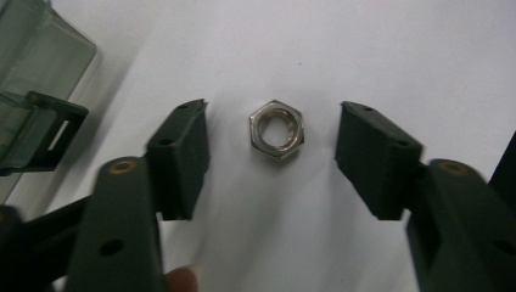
**Question:** Measure the width of the shiny silver hex nut at (x=274, y=110) from the image. Tell me briefly.
**Answer:** It measures about 20 mm.

**Question:** Work out how far the shiny silver hex nut at (x=274, y=110) is from the camera's viewpoint. Tell me briefly.
**Answer:** Approximately 100 mm.

